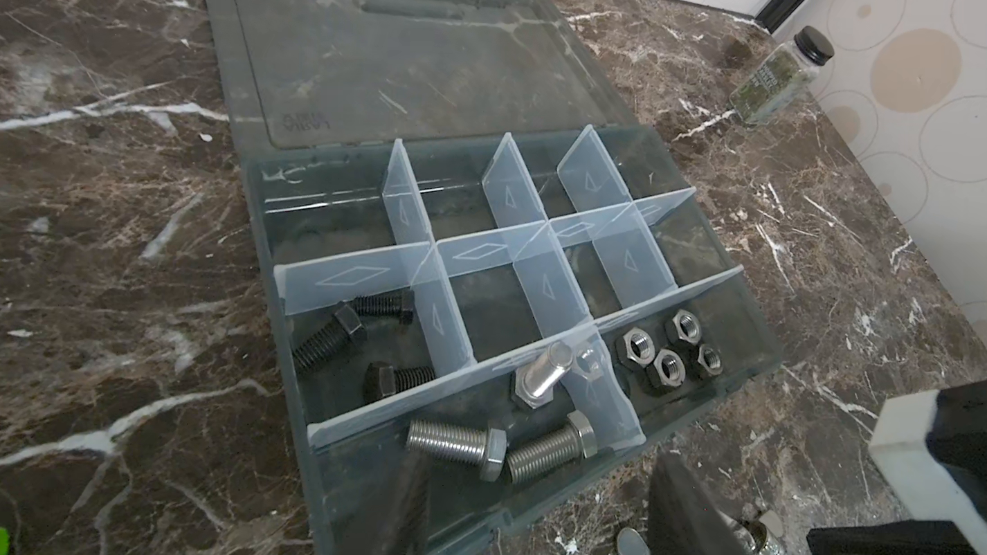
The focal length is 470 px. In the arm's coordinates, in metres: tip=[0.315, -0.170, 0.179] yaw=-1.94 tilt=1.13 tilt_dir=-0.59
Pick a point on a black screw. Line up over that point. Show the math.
Black screw: pixel (342, 331)
Spot straight below the gripper: (382, 537)
Error right in the picture: about -0.038 m
Error up in the picture: about 0.081 m
Picture right, in the arm's axes = (cos(yaw), sin(yaw)) = (cos(-1.94), sin(-1.94)) = (-0.361, -0.933)
Picture up, in the arm's axes = (-sin(yaw), cos(yaw)) = (0.933, -0.361)
Move = error right * picture right + error up * picture up = -0.038 * (-0.361, -0.933) + 0.081 * (0.933, -0.361) = (0.089, 0.006) m
Target = tip + move = (0.315, -0.170) + (0.089, 0.006) = (0.404, -0.164) m
Length of the move = sqrt(0.089^2 + 0.006^2) = 0.089 m
Lined up already (within 0.02 m)? 0.089 >= 0.02, so no
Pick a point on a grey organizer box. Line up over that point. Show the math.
Grey organizer box: pixel (545, 232)
Spot straight below the gripper: (382, 537)
Error right in the picture: about 0.060 m
Error up in the picture: about 0.142 m
Picture right, in the arm's axes = (cos(yaw), sin(yaw)) = (cos(-1.94), sin(-1.94)) = (-0.361, -0.933)
Picture up, in the arm's axes = (-sin(yaw), cos(yaw)) = (0.933, -0.361)
Move = error right * picture right + error up * picture up = 0.060 * (-0.361, -0.933) + 0.142 * (0.933, -0.361) = (0.111, -0.107) m
Target = tip + move = (0.315, -0.170) + (0.111, -0.107) = (0.426, -0.277) m
Length of the move = sqrt(0.111^2 + (-0.107)^2) = 0.154 m
Lined up already (within 0.02 m)? 0.154 >= 0.02, so no
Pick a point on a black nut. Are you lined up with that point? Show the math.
Black nut: pixel (706, 365)
Spot straight below the gripper: (382, 537)
Error right in the picture: about 0.207 m
Error up in the picture: about 0.098 m
Picture right, in the arm's axes = (cos(yaw), sin(yaw)) = (cos(-1.94), sin(-1.94)) = (-0.361, -0.933)
Picture up, in the arm's axes = (-sin(yaw), cos(yaw)) = (0.933, -0.361)
Move = error right * picture right + error up * picture up = 0.207 * (-0.361, -0.933) + 0.098 * (0.933, -0.361) = (0.017, -0.229) m
Target = tip + move = (0.315, -0.170) + (0.017, -0.229) = (0.332, -0.399) m
Length of the move = sqrt(0.017^2 + (-0.229)^2) = 0.230 m
Lined up (within 0.02 m)? 0.230 >= 0.02, so no
